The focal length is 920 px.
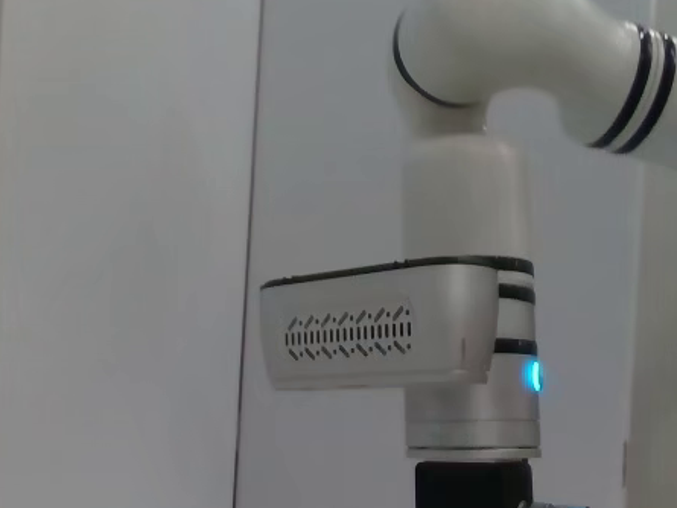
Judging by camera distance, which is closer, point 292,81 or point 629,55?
point 629,55

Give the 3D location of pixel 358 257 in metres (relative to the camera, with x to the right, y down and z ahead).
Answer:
(0.021, 0.004, 0.968)

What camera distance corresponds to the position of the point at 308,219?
0.987 metres

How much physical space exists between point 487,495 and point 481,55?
0.713 ft

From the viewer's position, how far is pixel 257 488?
97.1 cm

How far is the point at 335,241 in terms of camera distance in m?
0.976

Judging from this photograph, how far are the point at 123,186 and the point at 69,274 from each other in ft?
0.333

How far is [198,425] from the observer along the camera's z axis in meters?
0.897

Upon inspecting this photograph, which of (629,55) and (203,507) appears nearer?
(629,55)

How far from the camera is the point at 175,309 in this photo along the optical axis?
33.42 inches

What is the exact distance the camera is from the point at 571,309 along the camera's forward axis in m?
0.911

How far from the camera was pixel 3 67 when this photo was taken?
2.032 feet

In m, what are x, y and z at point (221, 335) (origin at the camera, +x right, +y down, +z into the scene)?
(-0.120, 0.083, 0.941)

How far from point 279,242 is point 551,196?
28.5 centimetres

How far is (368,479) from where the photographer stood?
3.070 ft

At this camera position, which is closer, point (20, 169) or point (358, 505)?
point (20, 169)

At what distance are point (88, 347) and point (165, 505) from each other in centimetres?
20.2

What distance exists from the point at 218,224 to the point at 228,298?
0.268 feet

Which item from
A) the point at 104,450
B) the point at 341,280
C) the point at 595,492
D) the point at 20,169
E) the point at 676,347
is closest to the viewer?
the point at 341,280

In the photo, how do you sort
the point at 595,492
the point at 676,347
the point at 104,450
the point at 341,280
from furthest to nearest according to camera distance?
the point at 676,347 → the point at 595,492 → the point at 104,450 → the point at 341,280

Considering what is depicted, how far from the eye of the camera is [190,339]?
2.875ft

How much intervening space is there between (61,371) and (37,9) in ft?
0.853

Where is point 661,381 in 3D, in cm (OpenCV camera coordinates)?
(55.9, 22.1, 162.6)
